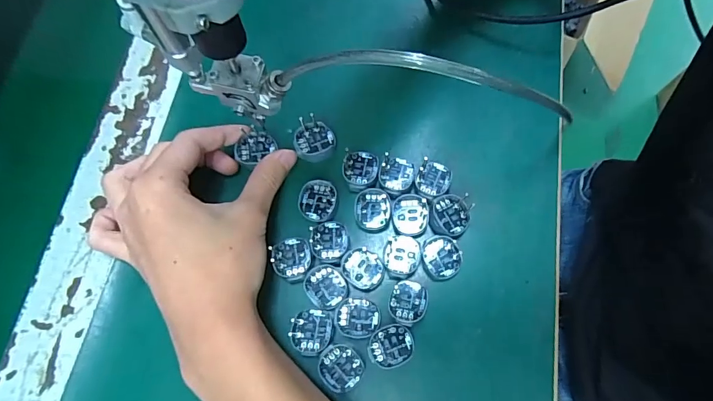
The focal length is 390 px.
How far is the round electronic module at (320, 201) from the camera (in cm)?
27.1
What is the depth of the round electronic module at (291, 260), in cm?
25.8
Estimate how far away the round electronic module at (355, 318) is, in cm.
24.9
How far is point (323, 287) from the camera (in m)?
0.251
